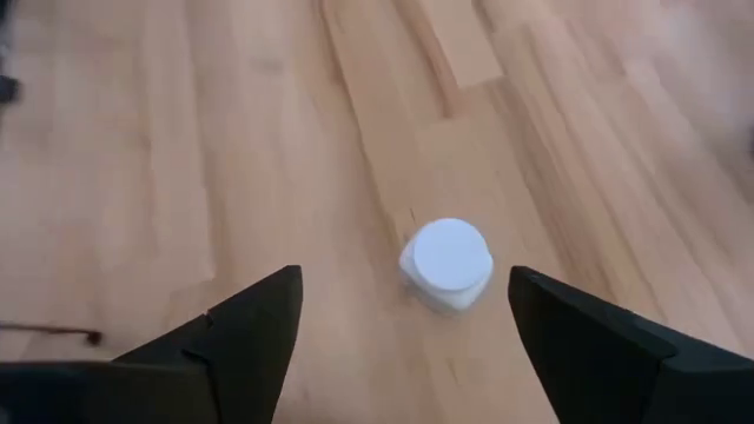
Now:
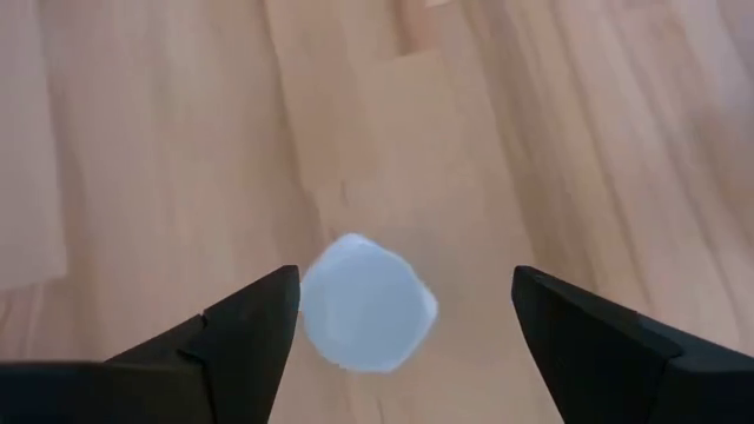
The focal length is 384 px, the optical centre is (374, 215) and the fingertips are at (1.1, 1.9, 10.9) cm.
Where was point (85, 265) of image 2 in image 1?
[228, 270]
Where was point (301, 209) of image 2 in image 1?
[381, 221]
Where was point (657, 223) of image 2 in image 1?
[649, 235]
